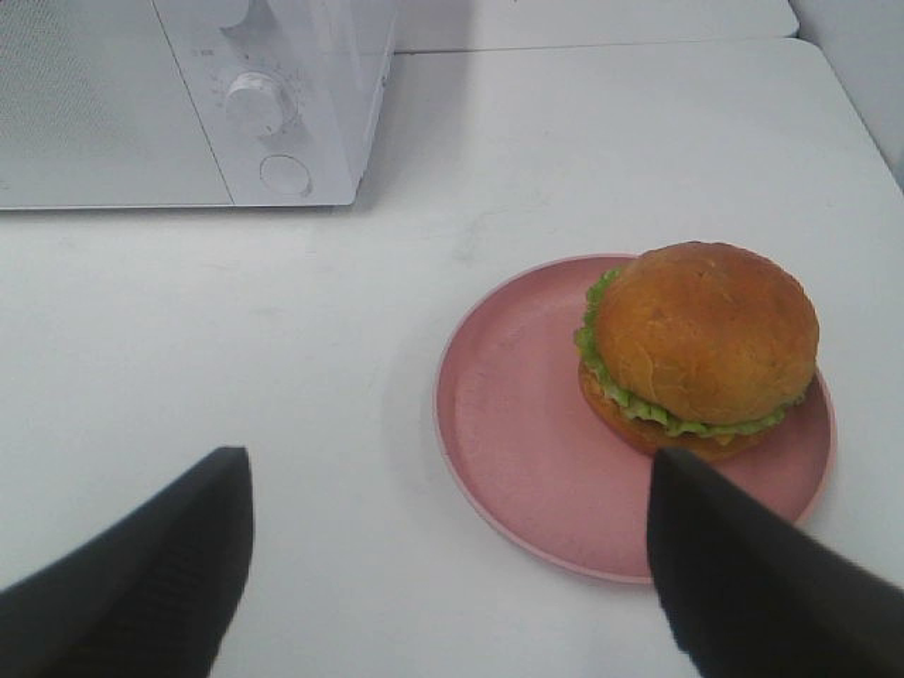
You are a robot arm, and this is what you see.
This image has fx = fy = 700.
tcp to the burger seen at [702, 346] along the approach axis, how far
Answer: About 19.2 cm, forward only.
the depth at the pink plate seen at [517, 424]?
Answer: Around 40.7 cm.
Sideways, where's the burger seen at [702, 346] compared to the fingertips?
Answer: Probably 11.8 cm right.
